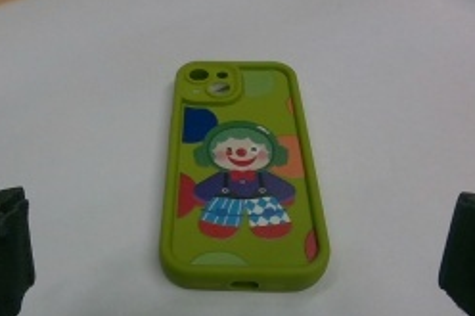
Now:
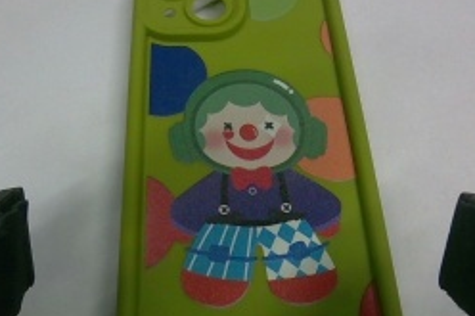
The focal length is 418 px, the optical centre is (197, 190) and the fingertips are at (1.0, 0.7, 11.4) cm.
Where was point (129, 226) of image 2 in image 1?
[168, 197]
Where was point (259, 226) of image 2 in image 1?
[246, 199]
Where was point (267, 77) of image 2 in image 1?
[253, 125]
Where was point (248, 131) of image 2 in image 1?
[241, 151]
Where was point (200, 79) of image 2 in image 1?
[213, 125]
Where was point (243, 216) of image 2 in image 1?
[236, 194]
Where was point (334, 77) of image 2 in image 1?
[294, 125]
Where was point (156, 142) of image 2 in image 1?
[186, 156]
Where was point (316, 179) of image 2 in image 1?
[281, 176]
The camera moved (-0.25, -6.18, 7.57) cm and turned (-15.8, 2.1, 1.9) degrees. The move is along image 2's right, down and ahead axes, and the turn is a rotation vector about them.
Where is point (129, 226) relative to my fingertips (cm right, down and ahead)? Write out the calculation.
Same point in image 1: (168, 197)
Lens distortion: small
With the camera's turn undone = (168, 197) rotated by (15.8, -2.1, -1.9) degrees = (149, 80)
Disparity in y = 80 - 226 = -146 px
Pixels from centre = 80 - 190 = -110 px
Depth = (focal length * move down - pixels from centre * move ahead) / disparity = (418 * (-6.18) - (-110) * 7.57) / (-146) = (-2583.24 - (-832.7)) / (-146) = -1750.54 / (-146) = 12.0 cm
Right of the camera = (x - centre x) * depth / focal length = (129 - 197) * 12.0 / 418 = -2.0 cm
Down from the camera = (y - centre y) * depth / focal length = (226 - 190) * 12.0 / 418 = 1.0 cm
Offset = (right, down, depth) - fingertips = (-2.0, 1.0, 12.0) - (1.0, 0.7, 11.4) = (-3.0, 0.3, 0.6) cm
Between the fingers? maybe
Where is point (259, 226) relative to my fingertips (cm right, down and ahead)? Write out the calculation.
Same point in image 1: (246, 199)
Lens distortion: small
With the camera's turn undone = (246, 199) rotated by (15.8, -2.1, -1.9) degrees = (230, 80)
Disparity in y = 80 - 226 = -146 px
Pixels from centre = 80 - 190 = -110 px
Depth = (focal length * move down - pixels from centre * move ahead) / disparity = (418 * (-6.18) - (-110) * 7.57) / (-146) = (-2583.24 - (-832.7)) / (-146) = -1750.54 / (-146) = 12.0 cm
Right of the camera = (x - centre x) * depth / focal length = (259 - 197) * 12.0 / 418 = 1.8 cm
Down from the camera = (y - centre y) * depth / focal length = (226 - 190) * 12.0 / 418 = 1.0 cm
Offset = (right, down, depth) - fingertips = (1.8, 1.0, 12.0) - (1.0, 0.7, 11.4) = (0.8, 0.3, 0.6) cm
Between the fingers? maybe
